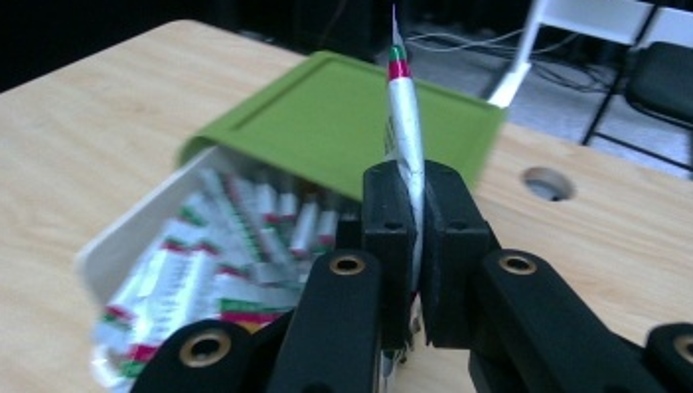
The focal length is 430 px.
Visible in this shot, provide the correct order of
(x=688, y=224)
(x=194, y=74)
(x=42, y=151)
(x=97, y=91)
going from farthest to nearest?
1. (x=194, y=74)
2. (x=97, y=91)
3. (x=42, y=151)
4. (x=688, y=224)

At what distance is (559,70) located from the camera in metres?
1.834

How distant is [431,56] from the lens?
1.875 metres

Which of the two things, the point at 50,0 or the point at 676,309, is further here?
the point at 50,0

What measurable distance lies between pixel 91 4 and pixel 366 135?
1.253 meters

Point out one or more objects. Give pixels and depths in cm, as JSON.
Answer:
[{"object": "green lid", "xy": [342, 125], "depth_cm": 24.5}, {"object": "packet", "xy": [403, 121], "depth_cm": 10.0}]

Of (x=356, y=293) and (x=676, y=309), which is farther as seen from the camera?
(x=676, y=309)

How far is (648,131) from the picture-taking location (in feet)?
4.888

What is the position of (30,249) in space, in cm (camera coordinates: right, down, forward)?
(-23.2, 3.9, 32.6)

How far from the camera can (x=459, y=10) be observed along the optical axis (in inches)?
78.63

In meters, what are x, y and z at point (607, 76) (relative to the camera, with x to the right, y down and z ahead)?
(1.151, -0.531, 1.815)

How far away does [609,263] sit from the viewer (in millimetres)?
340

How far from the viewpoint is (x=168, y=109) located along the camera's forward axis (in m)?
0.468

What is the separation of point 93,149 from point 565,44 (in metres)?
2.009

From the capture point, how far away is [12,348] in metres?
0.273

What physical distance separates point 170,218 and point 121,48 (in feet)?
1.489

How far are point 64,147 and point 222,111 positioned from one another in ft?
0.495

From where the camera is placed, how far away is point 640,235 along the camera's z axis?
36.3 centimetres
